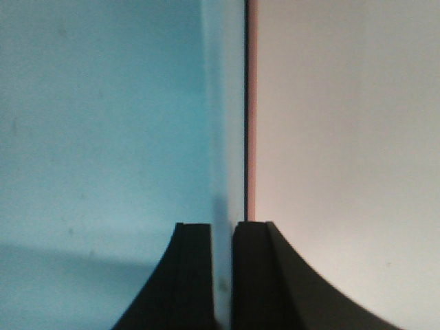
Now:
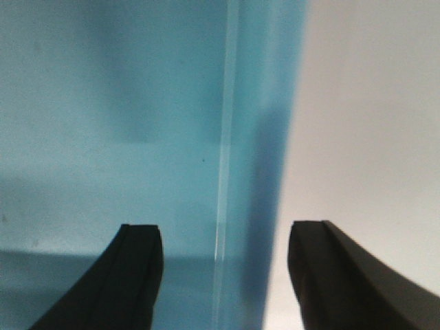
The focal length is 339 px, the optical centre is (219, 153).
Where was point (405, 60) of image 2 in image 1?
[378, 102]
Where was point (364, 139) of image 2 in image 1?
[356, 154]
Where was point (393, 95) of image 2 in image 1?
[372, 124]
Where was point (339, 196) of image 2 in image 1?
[341, 194]
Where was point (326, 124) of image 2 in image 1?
[328, 144]
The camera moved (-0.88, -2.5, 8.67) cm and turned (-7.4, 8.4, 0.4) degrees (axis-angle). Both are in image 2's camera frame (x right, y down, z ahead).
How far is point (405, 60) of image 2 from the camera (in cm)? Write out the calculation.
In image 1: (378, 102)
Lens distortion: small
Corrected for the turn = (378, 102) rotated by (7.4, -8.4, -0.4) degrees = (324, 59)
Parallax in x = 324 - 405 = -81 px
Pixels from centre = 324 - 219 = 105 px
Depth = (focal length * move right - pixels from centre * move ahead) / parallax = (339 * (-0.88) - 105 * 8.67) / (-81) = (-298.32 - 910.35) / (-81) = -1208.67 / (-81) = 14.9 cm
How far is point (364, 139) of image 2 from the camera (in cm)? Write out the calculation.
In image 1: (356, 154)
Lens distortion: small
Corrected for the turn = (356, 154) rotated by (7.4, -8.4, -0.4) degrees = (302, 110)
Parallax in x = 302 - 364 = -62 px
Pixels from centre = 302 - 219 = 83 px
Depth = (focal length * move right - pixels from centre * move ahead) / parallax = (339 * (-0.88) - 83 * 8.67) / (-62) = (-298.32 - 719.61) / (-62) = -1017.93 / (-62) = 16.4 cm
